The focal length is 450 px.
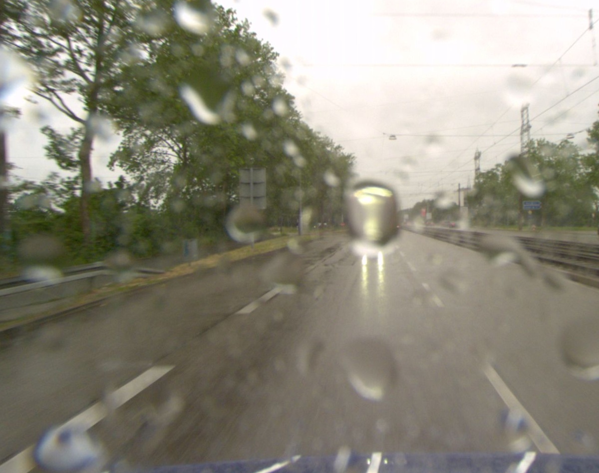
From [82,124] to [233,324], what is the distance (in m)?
13.9

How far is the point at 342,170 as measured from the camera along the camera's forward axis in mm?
78918

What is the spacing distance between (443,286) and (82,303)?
786cm

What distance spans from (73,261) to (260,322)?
11930mm

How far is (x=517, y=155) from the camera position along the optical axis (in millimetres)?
66311

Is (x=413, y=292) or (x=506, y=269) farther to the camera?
(x=506, y=269)

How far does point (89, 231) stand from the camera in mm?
18960

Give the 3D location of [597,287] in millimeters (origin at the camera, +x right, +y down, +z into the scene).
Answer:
(6122, 1052, 8387)

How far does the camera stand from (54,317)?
361 inches

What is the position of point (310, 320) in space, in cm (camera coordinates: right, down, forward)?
(28, 144, 797)

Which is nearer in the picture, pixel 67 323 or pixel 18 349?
pixel 18 349

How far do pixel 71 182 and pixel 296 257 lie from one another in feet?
31.6

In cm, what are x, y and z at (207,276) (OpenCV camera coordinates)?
(-282, 131, 1590)

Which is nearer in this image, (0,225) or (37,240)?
(0,225)

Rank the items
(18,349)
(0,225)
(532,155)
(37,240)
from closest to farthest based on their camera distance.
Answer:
1. (18,349)
2. (0,225)
3. (37,240)
4. (532,155)

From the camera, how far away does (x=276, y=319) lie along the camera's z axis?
319 inches

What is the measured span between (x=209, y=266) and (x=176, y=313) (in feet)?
28.0

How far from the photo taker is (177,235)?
99.5ft

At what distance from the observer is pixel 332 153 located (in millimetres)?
79281

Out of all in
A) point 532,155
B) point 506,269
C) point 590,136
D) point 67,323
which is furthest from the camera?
point 532,155

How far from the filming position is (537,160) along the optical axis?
64.8 metres

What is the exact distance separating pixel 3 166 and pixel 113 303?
20.9 feet

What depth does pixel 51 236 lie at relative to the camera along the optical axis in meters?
17.4
